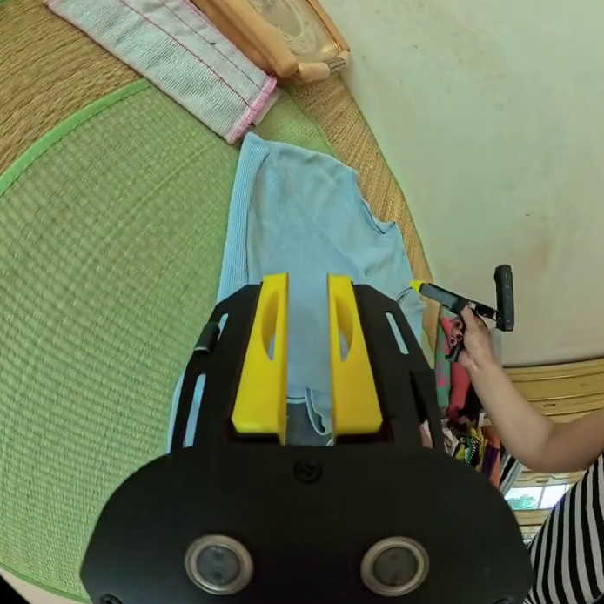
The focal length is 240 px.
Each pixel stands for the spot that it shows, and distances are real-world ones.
Query: Please compute the straight-line distance between the spot at column 102, row 231 and the spot at column 312, row 151. No need to be exact.
Result: 14 inches.
Query: Let me check the distance from the spot at column 211, row 141 to the spot at column 109, row 170. No need to be exact.
Result: 5 inches.
Query: Where along the depth axis is the spot at column 102, row 231, counting from the camera? No need to be exact.
Result: 6 inches.
